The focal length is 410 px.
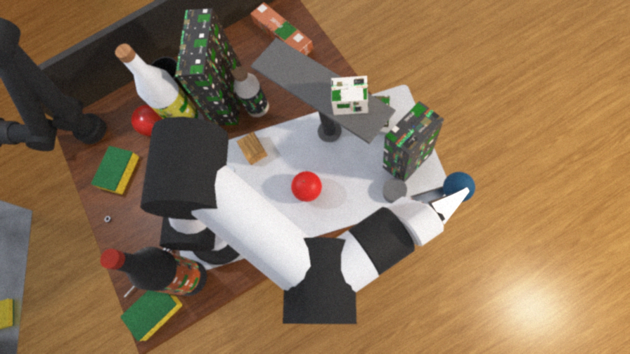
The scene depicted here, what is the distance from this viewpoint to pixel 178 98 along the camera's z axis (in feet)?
2.967

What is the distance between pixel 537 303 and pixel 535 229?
0.881 feet

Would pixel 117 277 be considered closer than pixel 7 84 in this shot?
No

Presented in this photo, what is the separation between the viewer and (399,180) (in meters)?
0.898

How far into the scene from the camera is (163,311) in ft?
2.829

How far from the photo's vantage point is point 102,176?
38.84 inches

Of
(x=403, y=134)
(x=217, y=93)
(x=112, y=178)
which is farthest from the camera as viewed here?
(x=112, y=178)

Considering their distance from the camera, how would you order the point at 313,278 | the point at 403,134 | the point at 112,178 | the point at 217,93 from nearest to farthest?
the point at 313,278 < the point at 403,134 < the point at 217,93 < the point at 112,178

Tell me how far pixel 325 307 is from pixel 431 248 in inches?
46.30

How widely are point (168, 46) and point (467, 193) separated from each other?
938 millimetres

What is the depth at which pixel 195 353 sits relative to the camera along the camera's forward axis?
61.81 inches

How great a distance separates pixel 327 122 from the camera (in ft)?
2.978

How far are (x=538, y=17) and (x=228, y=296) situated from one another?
181.2 cm

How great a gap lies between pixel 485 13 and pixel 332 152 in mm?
1377

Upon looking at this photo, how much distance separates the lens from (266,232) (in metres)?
0.507

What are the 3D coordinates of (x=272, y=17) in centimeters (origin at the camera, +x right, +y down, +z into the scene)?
(-11.0, -41.5, 107.6)

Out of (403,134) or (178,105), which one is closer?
(403,134)

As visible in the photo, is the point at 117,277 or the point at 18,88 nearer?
the point at 18,88

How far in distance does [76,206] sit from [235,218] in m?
1.655

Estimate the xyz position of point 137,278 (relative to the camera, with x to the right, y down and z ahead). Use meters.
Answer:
(-0.299, 0.171, 0.697)

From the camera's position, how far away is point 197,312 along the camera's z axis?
0.887m

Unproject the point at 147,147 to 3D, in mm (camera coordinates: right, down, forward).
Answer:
(-420, -73, 1037)

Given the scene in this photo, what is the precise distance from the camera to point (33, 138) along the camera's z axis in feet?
3.126
